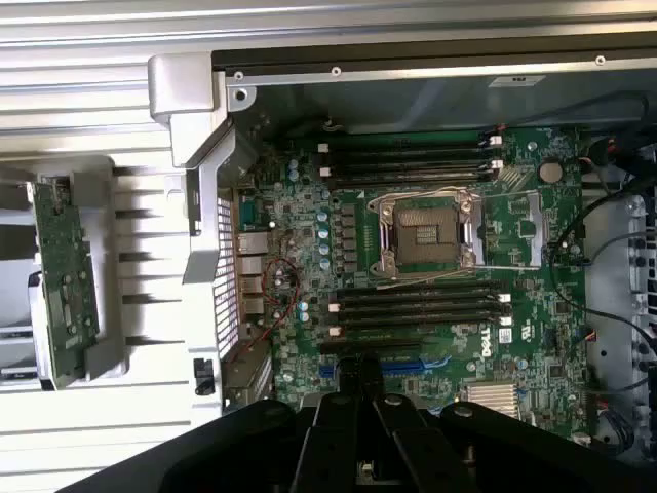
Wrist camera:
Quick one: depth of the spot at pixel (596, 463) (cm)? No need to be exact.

The depth is 8 centimeters.

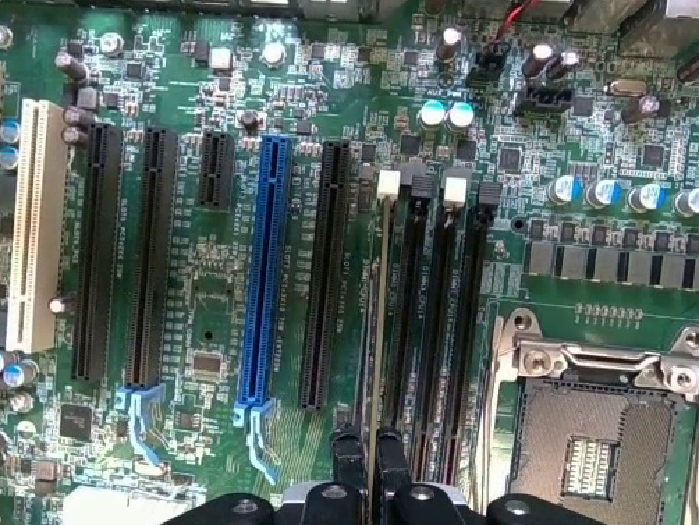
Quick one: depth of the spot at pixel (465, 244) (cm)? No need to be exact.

The depth is 19 centimeters.

